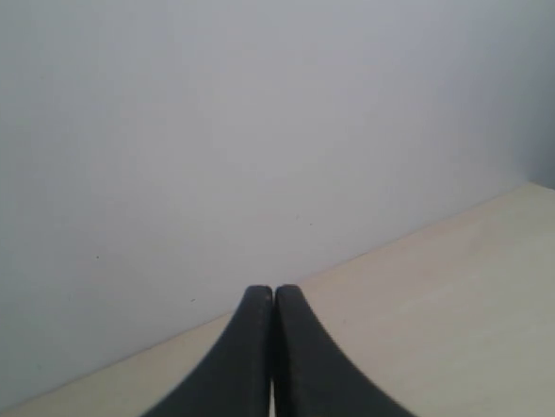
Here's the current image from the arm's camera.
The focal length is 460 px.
Is the distance from the camera to the spot at pixel 428,165 smaller than the distance from the camera to the spot at pixel 548,403?
=> no
Please report the distance between the lens and the spot at pixel 57,184.
=> approximately 59.8 cm
depth from camera for the spot at pixel 8,218
=> approximately 60.7 cm
Does the gap between the lens and the spot at pixel 171,200 exceed 29 cm?
=> yes
The spot at pixel 190,14 and the spot at pixel 57,184: distance?
=> approximately 27.4 cm
Please report the distance between the lens and the spot at pixel 190,14.
=> approximately 53.5 cm
What is the true 3D distance from the spot at pixel 8,218 to the spot at pixel 171,200?
=> approximately 20.8 cm
What's the camera depth reading for the spot at pixel 126,98?
=> approximately 56.4 cm
